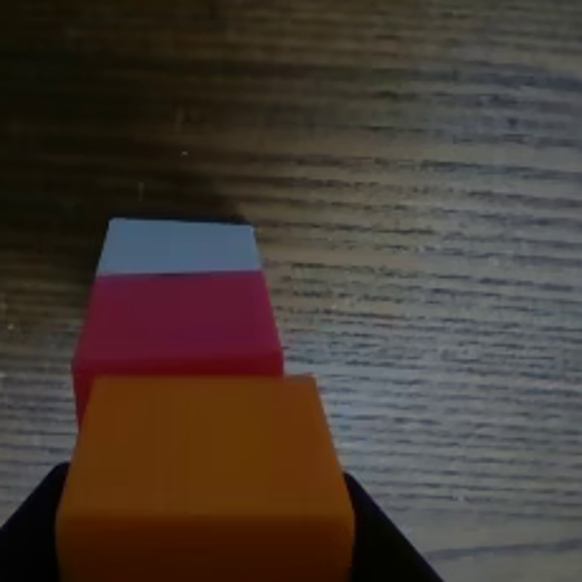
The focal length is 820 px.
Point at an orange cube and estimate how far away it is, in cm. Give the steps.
Pixel: (206, 525)
Endpoints: (59, 522), (352, 522)
Apparent span = 352 - 59 = 293 px
True span ≈ 2.6 cm
Distance from the camera = focal length · true span / apparent span = 820 · 2.6 / 293 = 7.3 cm
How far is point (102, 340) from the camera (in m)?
0.104
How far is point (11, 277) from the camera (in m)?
0.151
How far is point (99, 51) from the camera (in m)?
0.140
